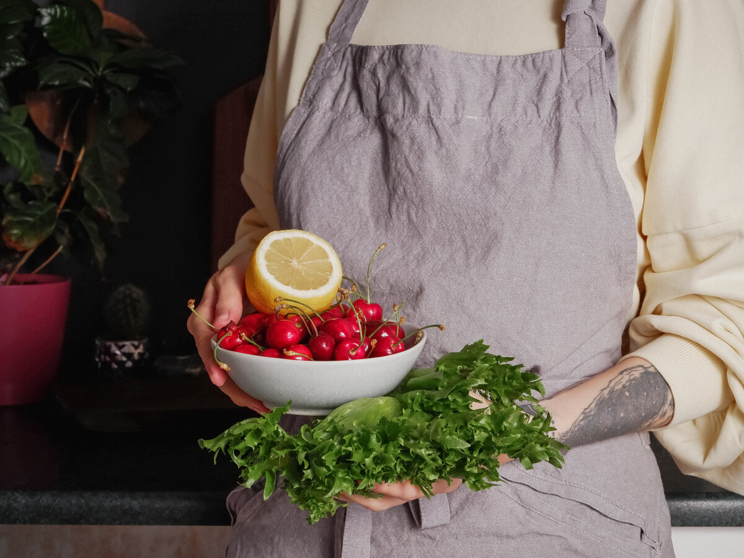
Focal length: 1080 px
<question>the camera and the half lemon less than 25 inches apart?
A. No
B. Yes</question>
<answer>A. No</answer>
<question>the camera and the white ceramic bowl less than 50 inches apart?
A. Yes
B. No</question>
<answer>A. Yes</answer>
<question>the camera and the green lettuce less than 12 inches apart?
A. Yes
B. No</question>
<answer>B. No</answer>
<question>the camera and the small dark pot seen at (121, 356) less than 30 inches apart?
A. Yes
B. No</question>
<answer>B. No</answer>
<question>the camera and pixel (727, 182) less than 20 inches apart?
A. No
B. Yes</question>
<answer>A. No</answer>
